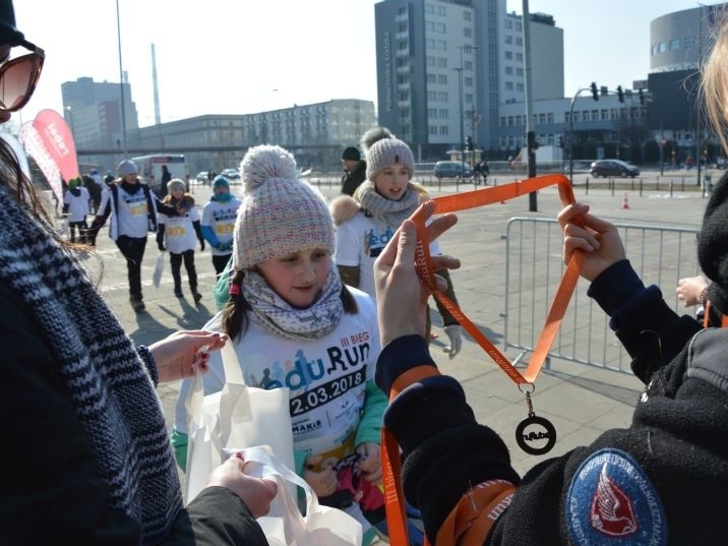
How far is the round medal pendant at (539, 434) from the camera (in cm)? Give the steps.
Edge pixels: (514, 435), (556, 435)
Real size ≈ 9.6 cm
Size in pixels = 556 - 514 = 42 px
Focal length ≈ 650 px
Distance = focal length · real size / size in pixels = 650 · 9.6 / 42 = 148.6 cm
